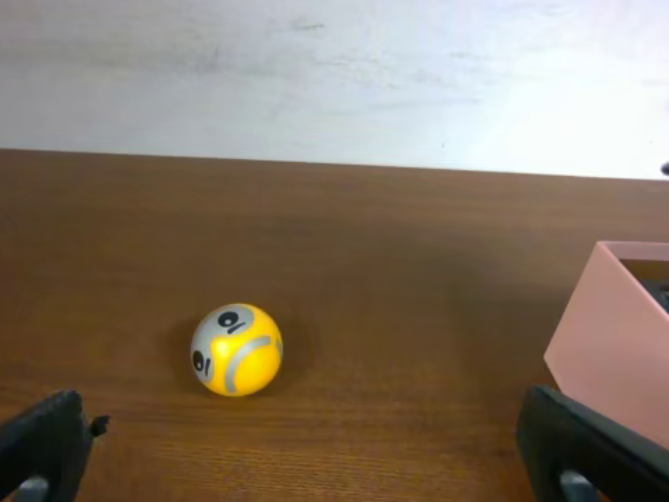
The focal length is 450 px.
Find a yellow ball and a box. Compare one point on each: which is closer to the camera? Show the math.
Yellow ball: pixel (237, 340), depth ≈ 27.4 cm
Box: pixel (630, 367), depth ≈ 23.2 cm
Comparison: 23.2 < 27.4
Closer: box
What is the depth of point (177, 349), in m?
0.331
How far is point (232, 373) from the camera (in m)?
0.274
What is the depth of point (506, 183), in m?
0.582
